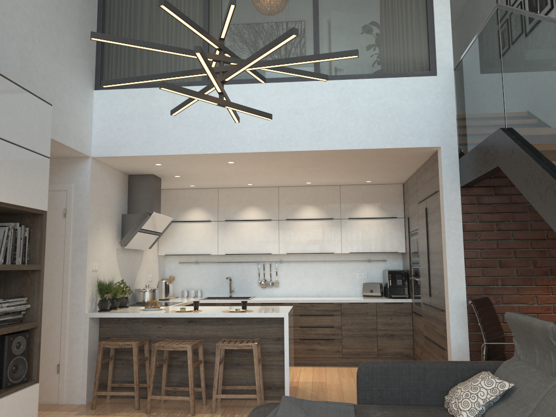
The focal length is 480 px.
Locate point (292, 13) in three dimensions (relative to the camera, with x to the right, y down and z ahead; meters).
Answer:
(0.15, -1.99, 4.91)

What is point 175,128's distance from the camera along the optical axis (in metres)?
4.82

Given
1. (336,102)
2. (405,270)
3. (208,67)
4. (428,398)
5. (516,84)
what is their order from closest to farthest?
(208,67)
(428,398)
(516,84)
(336,102)
(405,270)

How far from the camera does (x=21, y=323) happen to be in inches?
127

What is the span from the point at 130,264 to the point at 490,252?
400 cm

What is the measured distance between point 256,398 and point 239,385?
0.69ft

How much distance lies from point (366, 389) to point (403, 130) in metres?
2.51

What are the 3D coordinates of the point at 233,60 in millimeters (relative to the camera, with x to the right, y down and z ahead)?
(-199, -658, 2142)

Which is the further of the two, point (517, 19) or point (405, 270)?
point (405, 270)

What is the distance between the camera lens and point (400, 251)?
653 centimetres

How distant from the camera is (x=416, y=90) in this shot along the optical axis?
4659 millimetres

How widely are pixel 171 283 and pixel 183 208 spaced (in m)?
1.11

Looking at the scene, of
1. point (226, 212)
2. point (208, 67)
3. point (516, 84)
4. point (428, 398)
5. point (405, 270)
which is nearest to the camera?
point (208, 67)

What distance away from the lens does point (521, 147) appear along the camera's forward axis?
124 inches

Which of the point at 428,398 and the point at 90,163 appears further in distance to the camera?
the point at 90,163

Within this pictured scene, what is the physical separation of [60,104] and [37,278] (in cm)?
171

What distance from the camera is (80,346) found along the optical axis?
4.65 meters

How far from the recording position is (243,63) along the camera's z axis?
76.5 inches

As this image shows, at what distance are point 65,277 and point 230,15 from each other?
3676 millimetres

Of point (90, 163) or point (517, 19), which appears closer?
point (517, 19)

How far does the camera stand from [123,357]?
482cm

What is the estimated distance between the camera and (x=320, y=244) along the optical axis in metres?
6.63

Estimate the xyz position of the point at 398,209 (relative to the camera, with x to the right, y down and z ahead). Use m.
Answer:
(1.66, 0.01, 6.60)
